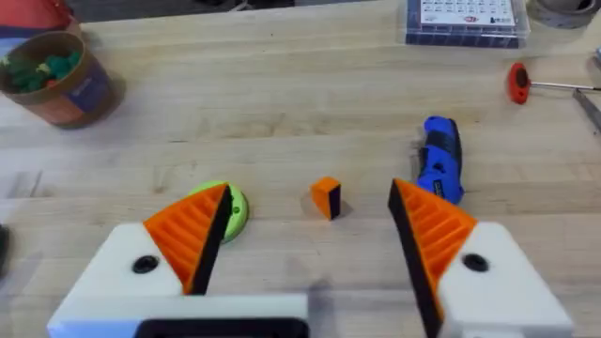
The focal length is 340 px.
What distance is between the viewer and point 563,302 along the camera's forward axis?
0.383 metres

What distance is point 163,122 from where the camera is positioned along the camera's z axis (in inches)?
22.30

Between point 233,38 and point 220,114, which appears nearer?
point 220,114

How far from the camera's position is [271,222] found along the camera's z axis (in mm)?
461

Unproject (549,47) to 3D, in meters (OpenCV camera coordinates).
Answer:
(0.407, -0.194, 0.569)

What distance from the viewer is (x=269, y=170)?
503 millimetres

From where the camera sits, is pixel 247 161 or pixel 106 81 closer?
pixel 247 161

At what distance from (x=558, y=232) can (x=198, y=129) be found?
52.0cm

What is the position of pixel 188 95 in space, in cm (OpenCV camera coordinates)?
(-20.0, -11.9, 59.2)

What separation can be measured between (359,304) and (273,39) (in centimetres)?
48.1

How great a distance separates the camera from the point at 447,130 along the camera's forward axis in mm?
468

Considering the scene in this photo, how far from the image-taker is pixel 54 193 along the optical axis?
0.515m

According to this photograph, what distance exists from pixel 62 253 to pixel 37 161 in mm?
181

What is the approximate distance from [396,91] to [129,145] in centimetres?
43.7

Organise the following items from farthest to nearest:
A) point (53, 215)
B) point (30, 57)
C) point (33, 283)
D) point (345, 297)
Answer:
1. point (30, 57)
2. point (53, 215)
3. point (33, 283)
4. point (345, 297)

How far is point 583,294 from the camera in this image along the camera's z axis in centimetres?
38.5

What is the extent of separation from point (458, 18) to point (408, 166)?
0.288 m

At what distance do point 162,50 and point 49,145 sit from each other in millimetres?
257

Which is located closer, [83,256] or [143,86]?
[83,256]

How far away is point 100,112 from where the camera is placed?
57.9 centimetres

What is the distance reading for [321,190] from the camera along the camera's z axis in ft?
1.289

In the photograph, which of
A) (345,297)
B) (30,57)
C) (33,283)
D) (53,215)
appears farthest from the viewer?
(30,57)

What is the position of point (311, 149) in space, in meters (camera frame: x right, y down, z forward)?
(0.010, -0.022, 0.514)
